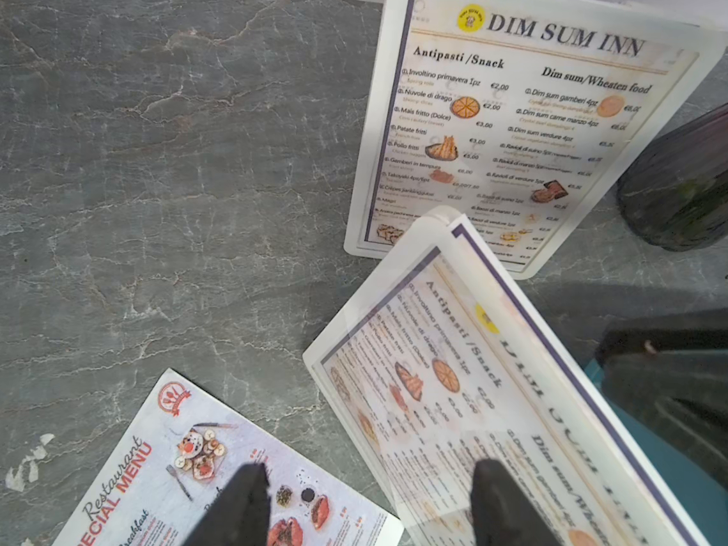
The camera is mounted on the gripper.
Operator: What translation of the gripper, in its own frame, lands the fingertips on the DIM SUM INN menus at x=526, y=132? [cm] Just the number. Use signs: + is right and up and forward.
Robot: [9.9, 2.7, 19.7]
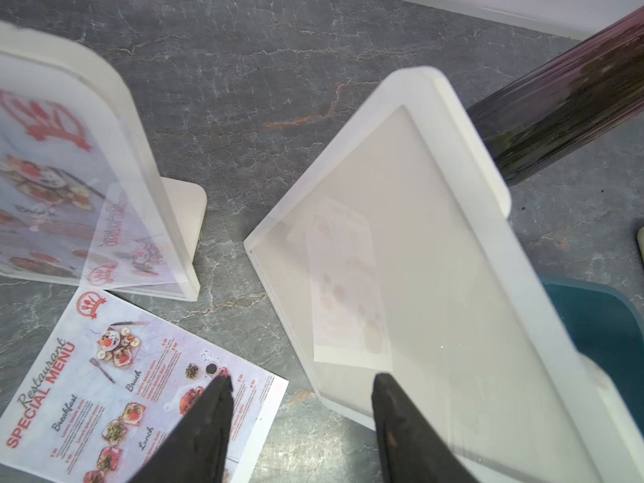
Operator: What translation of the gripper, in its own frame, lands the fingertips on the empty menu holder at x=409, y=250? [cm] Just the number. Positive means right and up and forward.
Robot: [4.9, 2.9, 4.3]
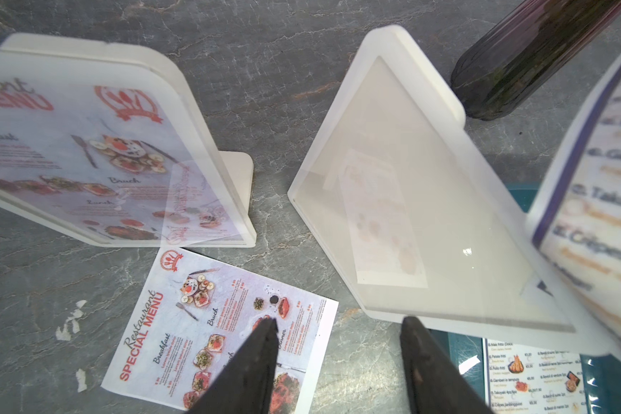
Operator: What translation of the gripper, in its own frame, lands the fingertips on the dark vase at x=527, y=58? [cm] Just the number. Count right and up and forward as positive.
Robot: [21.9, 9.5, 24.8]
